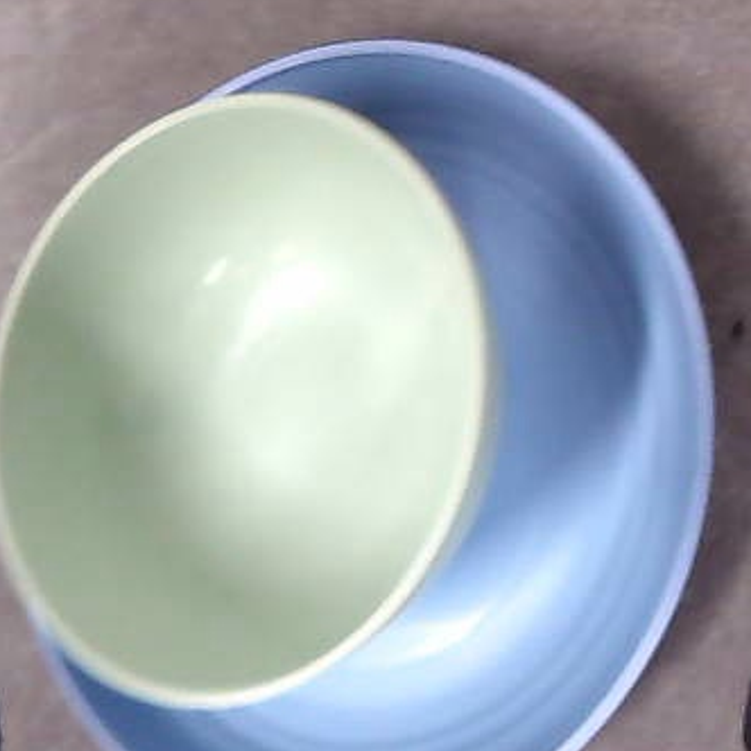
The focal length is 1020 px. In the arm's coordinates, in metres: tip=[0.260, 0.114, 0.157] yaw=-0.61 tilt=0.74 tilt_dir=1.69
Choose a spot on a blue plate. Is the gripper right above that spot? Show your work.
Blue plate: pixel (530, 634)
Where the gripper would land: (633, 682)
Offset right in the picture ~ -0.030 m
Offset up in the picture ~ 0.010 m
Picture right, in the arm's axes = (cos(yaw), sin(yaw)) = (cos(-0.61), sin(-0.61)) = (0.820, -0.573)
Picture up, in the arm's axes = (-sin(yaw), cos(yaw)) = (0.573, 0.820)
Move = offset right * picture right + offset up * picture up = -0.030 * (0.820, -0.573) + 0.010 * (0.573, 0.820) = (-0.019, 0.025) m
Target = tip + move = (0.260, 0.114) + (-0.019, 0.025) = (0.241, 0.139) m
Length of the move = sqrt((-0.019)**2 + 0.025**2) = 0.031 m
Lined up (within 0.02 m)? 0.031 >= 0.02, so no
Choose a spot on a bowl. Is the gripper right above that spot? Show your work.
Bowl: pixel (234, 419)
Where the gripper would land: (633, 682)
Offset right in the picture ~ -0.116 m
Offset up in the picture ~ 0.069 m
Picture right, in the arm's axes = (cos(yaw), sin(yaw)) = (cos(-0.61), sin(-0.61)) = (0.820, -0.573)
Picture up, in the arm's axes = (-sin(yaw), cos(yaw)) = (0.573, 0.820)
Move = offset right * picture right + offset up * picture up = -0.116 * (0.820, -0.573) + 0.069 * (0.573, 0.820) = (-0.056, 0.123) m
Target = tip + move = (0.260, 0.114) + (-0.056, 0.123) = (0.204, 0.237) m
Length of the move = sqrt((-0.056)**2 + 0.123**2) = 0.135 m
Lined up (within 0.02 m)? 0.135 >= 0.02, so no
